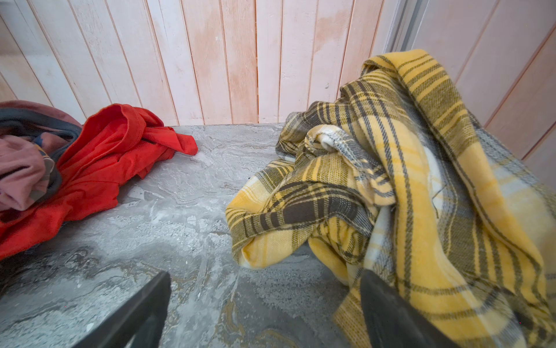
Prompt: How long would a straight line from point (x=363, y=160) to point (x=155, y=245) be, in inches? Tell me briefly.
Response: The straight-line distance between point (x=363, y=160) and point (x=155, y=245) is 9.3 in.

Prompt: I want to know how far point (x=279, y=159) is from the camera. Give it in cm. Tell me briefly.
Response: Seen from the camera, point (x=279, y=159) lies at a depth of 32.3 cm.

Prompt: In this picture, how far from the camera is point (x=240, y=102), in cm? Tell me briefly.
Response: From the viewpoint of this photo, point (x=240, y=102) is 44.4 cm away.

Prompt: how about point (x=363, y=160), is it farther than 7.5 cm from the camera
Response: yep

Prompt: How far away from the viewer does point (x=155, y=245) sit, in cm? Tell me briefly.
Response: The depth of point (x=155, y=245) is 22.8 cm.

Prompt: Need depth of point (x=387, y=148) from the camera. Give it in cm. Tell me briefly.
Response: From the viewpoint of this photo, point (x=387, y=148) is 12.4 cm away.

